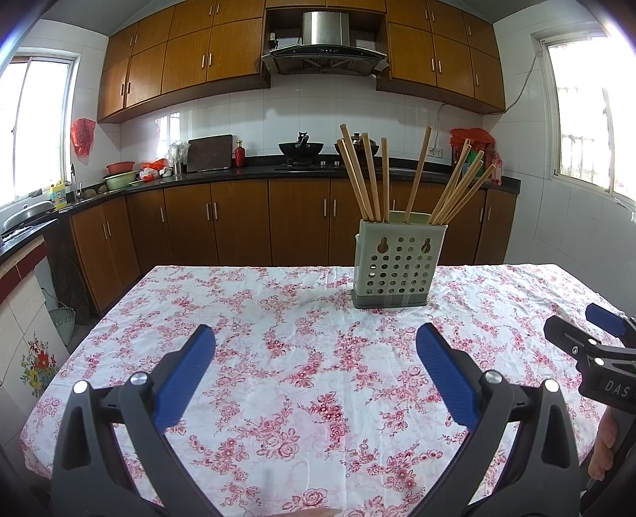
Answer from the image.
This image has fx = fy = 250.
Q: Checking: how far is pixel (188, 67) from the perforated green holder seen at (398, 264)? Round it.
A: 193cm
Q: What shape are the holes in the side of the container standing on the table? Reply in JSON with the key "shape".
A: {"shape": "oval"}
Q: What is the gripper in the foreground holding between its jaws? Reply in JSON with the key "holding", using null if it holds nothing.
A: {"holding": null}
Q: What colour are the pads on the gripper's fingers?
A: Blue
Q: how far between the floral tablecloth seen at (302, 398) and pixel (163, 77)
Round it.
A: 212cm
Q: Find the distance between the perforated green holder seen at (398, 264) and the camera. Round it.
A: 34cm
